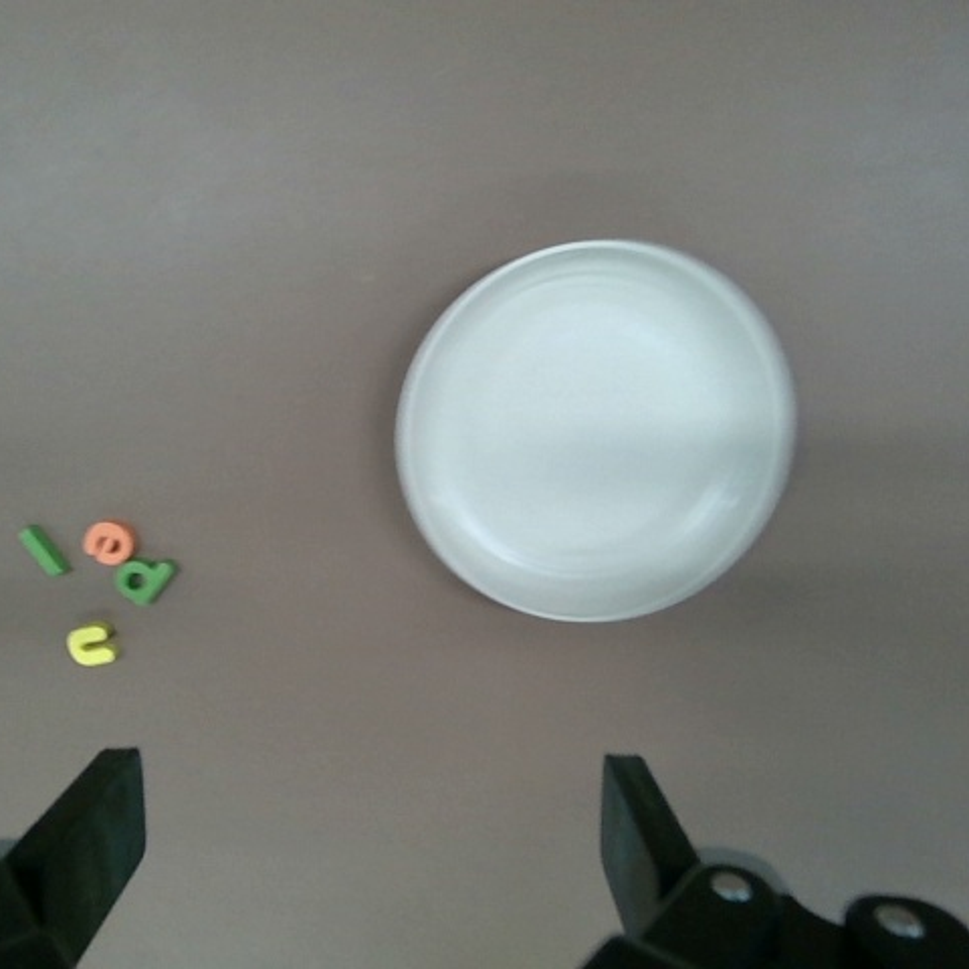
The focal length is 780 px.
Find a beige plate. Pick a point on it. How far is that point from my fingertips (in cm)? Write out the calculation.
Where the fingertips would meet: pixel (379, 772), depth: about 16.4 cm
Beige plate: pixel (596, 431), depth: about 42.0 cm
Ahead = object depth - fingertip depth = 42.0 - 16.4 = 25.6 cm
Right of the fingertips: about 10.0 cm
Down from the fingertips: about -9.0 cm
Straight-line distance = sqrt(ahead^2 + right^2 + down^2) = sqrt(25.6^2 + 10.0^2 + (-9.0)^2) = 28.9 cm
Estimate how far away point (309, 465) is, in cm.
43.4
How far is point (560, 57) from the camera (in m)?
0.381
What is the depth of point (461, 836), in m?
0.490
